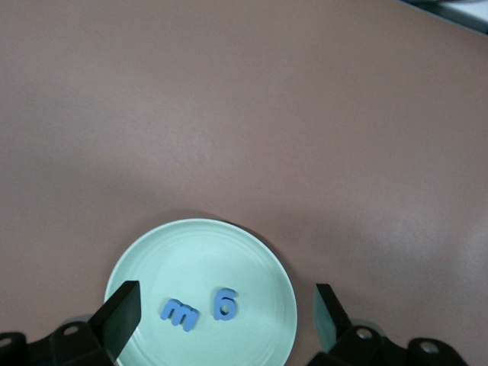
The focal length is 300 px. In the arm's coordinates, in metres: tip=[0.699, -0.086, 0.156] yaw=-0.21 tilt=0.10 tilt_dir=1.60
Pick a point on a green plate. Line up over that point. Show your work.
Green plate: at (229, 237)
Spot straight below the gripper: (240, 246)
Offset right in the image ≈ -0.012 m
Offset up in the image ≈ 0.010 m
Image right, in the arm's axes = (cos(yaw), sin(yaw)) = (cos(-0.21), sin(-0.21)) = (0.978, -0.208)
Image up, in the arm's axes = (-sin(yaw), cos(yaw)) = (0.208, 0.978)
Move = offset right · image right + offset up · image up = -0.012 · (0.978, -0.208) + 0.010 · (0.208, 0.978) = (-0.010, 0.012) m
Target = tip + move = (0.699, -0.086) + (-0.010, 0.012) = (0.689, -0.074) m
Distance to move = √((-0.010)² + 0.012²) = 0.016 m
Lined up to begin with (within 0.02 m)? 0.016 < 0.02, so yes
